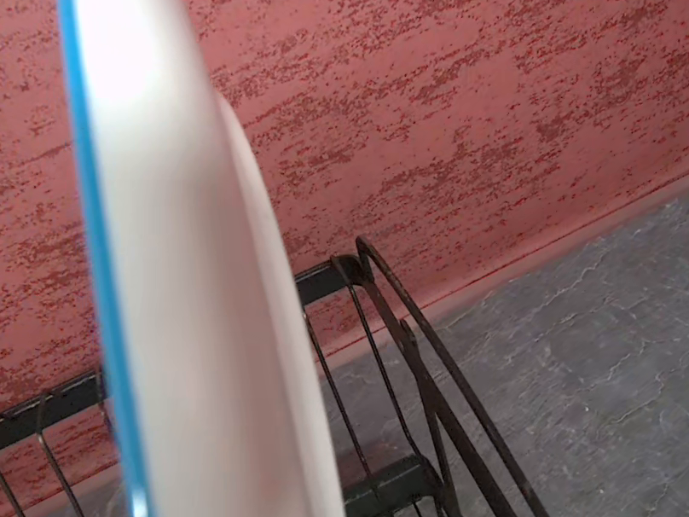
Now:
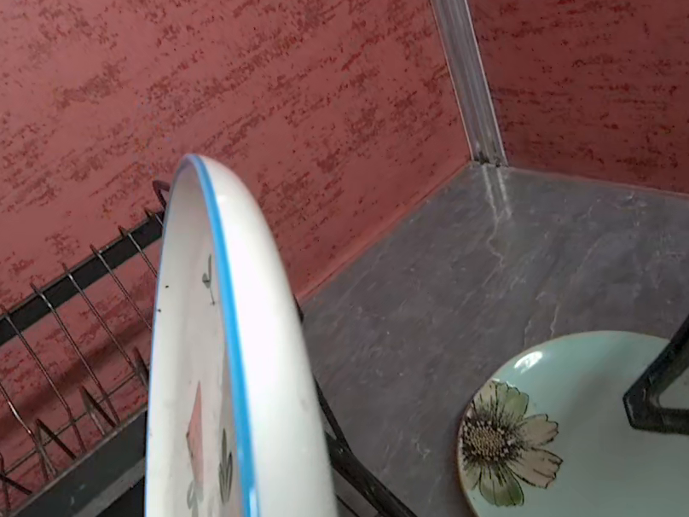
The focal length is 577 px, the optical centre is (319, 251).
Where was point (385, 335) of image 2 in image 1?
[580, 409]
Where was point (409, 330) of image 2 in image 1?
[620, 419]
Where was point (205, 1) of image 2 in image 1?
out of view
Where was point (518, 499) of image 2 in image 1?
out of view
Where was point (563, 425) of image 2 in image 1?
out of view
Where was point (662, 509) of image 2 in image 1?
out of view
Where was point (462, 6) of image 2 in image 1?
out of view
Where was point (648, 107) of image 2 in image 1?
out of view
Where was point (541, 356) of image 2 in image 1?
out of view
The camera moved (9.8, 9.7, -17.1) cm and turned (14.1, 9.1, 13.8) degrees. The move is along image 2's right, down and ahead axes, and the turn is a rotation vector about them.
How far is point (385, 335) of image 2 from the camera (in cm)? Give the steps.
Match in image 1: (580, 409)
Lens distortion: small, but non-square pixels can throw off triangulation
Estimated depth ≈ 61.1 cm
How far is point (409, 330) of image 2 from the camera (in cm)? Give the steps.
Match in image 1: (620, 419)
Lens distortion: small, but non-square pixels can throw off triangulation
Estimated depth ≈ 59.9 cm
